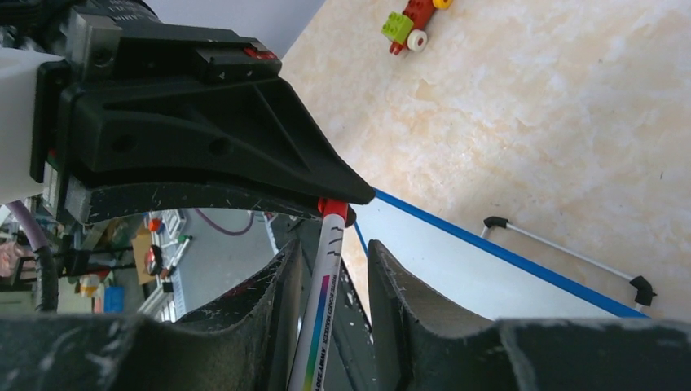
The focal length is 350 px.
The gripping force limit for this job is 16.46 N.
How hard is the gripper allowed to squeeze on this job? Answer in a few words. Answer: Up to 16.46 N
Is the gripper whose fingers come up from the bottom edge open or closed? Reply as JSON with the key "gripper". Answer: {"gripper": "open"}
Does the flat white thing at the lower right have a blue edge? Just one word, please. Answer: Yes
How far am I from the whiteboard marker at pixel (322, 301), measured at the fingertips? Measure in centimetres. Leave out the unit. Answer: 2.8
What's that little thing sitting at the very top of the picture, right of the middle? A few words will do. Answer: A toy made of colourful building blocks with wheels
